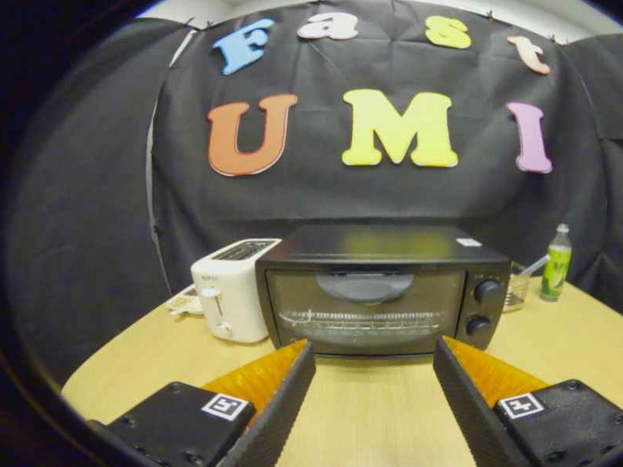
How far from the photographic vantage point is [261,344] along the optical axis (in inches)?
15.48

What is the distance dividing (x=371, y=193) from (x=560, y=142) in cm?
77.8

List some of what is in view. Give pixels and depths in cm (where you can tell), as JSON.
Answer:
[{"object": "black toaster oven", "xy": [381, 289], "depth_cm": 27.4}, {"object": "small wire basket", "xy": [516, 289]}, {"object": "wooden table", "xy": [572, 343], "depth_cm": 21.8}, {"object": "green bottle", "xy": [557, 264], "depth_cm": 36.0}, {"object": "white pop-up toaster", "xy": [231, 289], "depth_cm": 36.7}]

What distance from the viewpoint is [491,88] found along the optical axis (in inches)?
23.55

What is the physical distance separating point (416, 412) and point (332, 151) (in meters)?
0.73

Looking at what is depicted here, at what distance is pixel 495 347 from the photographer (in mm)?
291

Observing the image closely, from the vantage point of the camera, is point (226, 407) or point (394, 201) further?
point (394, 201)

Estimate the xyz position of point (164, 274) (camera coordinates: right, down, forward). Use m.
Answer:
(-0.580, 0.159, 0.854)

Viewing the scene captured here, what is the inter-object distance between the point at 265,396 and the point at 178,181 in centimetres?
90.0

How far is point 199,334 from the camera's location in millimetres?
428

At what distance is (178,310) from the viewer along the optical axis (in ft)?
1.63

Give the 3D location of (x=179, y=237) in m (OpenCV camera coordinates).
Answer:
(-0.483, 0.004, 0.833)

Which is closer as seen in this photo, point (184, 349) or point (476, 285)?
point (476, 285)

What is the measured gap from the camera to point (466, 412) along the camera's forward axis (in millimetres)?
64

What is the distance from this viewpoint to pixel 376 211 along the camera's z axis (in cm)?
69.6

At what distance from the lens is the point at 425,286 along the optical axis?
10.82 inches

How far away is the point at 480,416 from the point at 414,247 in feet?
0.92

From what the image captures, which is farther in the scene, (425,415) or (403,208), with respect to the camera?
(403,208)
